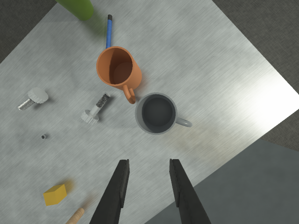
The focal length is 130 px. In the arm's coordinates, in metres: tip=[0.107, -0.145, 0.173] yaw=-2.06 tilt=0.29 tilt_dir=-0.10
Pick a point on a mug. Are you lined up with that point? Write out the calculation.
Mug: at (158, 114)
Where the gripper would land: (158, 130)
Gap right in the picture ≈ 0.000 m
Gap up in the picture ≈ 0.040 m
Picture right, in the arm's axes = (cos(yaw), sin(yaw)) = (cos(-2.06), sin(-2.06)) = (-0.470, -0.883)
Picture up, in the arm's axes = (-sin(yaw), cos(yaw)) = (0.883, -0.470)
Move = gap right × picture right + gap up × picture up = 0.000 × (-0.470, -0.883) + 0.040 × (0.883, -0.470) = (0.035, -0.019) m
New position = tip + move = (0.107, -0.145) + (0.035, -0.019) = (0.142, -0.164) m
Length of the move = √(0.035² + (-0.019)²) = 0.040 m
Lined up (within 0.02 m)? 0.040 ≥ 0.02, so no
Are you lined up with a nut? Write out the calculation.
Nut: at (45, 136)
Where the gripper would land: (158, 130)
Gap right in the picture ≈ -0.294 m
Gap up in the picture ≈ -0.015 m
Picture right, in the arm's axes = (cos(yaw), sin(yaw)) = (cos(-2.06), sin(-2.06)) = (-0.470, -0.883)
Picture up, in the arm's axes = (-sin(yaw), cos(yaw)) = (0.883, -0.470)
Move = gap right × picture right + gap up × picture up = -0.294 × (-0.470, -0.883) + (-0.015) × (0.883, -0.470) = (0.125, 0.267) m
New position = tip + move = (0.107, -0.145) + (0.125, 0.267) = (0.232, 0.122) m
Length of the move = √(0.125² + 0.267²) = 0.295 m
Lined up (within 0.02 m)? 0.295 ≥ 0.02, so no
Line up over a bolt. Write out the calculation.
Bolt: at (92, 114)
Where the gripper would land: (158, 130)
Gap right in the picture ≈ -0.152 m
Gap up in the picture ≈ 0.040 m
Picture right, in the arm's axes = (cos(yaw), sin(yaw)) = (cos(-2.06), sin(-2.06)) = (-0.470, -0.883)
Picture up, in the arm's axes = (-sin(yaw), cos(yaw)) = (0.883, -0.470)
Move = gap right × picture right + gap up × picture up = -0.152 × (-0.470, -0.883) + 0.040 × (0.883, -0.470) = (0.107, 0.115) m
New position = tip + move = (0.107, -0.145) + (0.107, 0.115) = (0.214, -0.030) m
Length of the move = √(0.107² + 0.115²) = 0.157 m
Lined up already (within 0.02 m)? 0.157 ≥ 0.02, so no
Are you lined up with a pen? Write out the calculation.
Pen: at (108, 31)
Where the gripper would land: (158, 130)
Gap right in the picture ≈ -0.113 m
Gap up in the picture ≈ 0.236 m
Picture right, in the arm's axes = (cos(yaw), sin(yaw)) = (cos(-2.06), sin(-2.06)) = (-0.470, -0.883)
Picture up, in the arm's axes = (-sin(yaw), cos(yaw)) = (0.883, -0.470)
Move = gap right × picture right + gap up × picture up = -0.113 × (-0.470, -0.883) + 0.236 × (0.883, -0.470) = (0.261, -0.011) m
New position = tip + move = (0.107, -0.145) + (0.261, -0.011) = (0.368, -0.156) m
Length of the move = √(0.261² + (-0.011)²) = 0.261 m
Lined up (within 0.02 m)? 0.261 ≥ 0.02, so no
